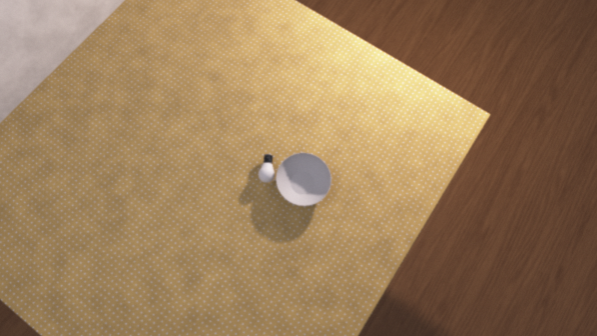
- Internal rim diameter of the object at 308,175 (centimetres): 14.2cm
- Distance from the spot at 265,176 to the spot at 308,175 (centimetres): 12.5cm
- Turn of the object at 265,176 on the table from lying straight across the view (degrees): 86°
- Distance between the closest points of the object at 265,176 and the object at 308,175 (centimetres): 1.1cm
